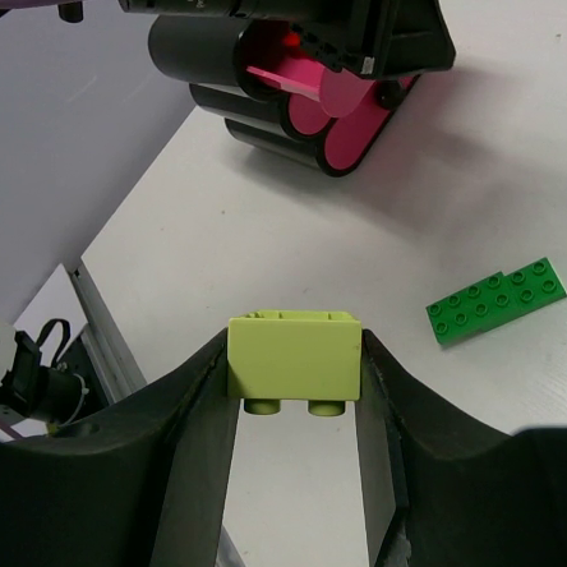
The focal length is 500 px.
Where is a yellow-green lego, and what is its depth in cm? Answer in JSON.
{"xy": [285, 353], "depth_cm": 12.3}
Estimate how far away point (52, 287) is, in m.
0.809
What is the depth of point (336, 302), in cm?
46.8
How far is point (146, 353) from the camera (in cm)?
60.3
